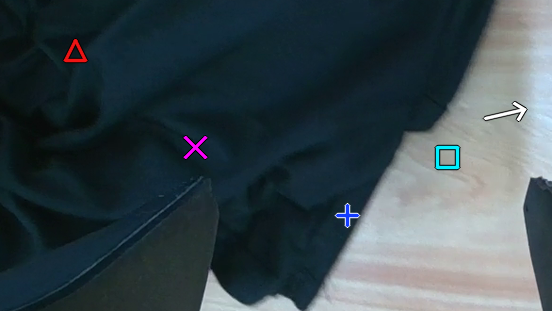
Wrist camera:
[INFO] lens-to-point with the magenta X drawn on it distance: 216 mm
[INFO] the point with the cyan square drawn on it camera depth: 232 mm
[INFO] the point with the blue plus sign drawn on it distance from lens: 243 mm
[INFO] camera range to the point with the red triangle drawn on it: 237 mm
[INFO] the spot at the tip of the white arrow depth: 219 mm
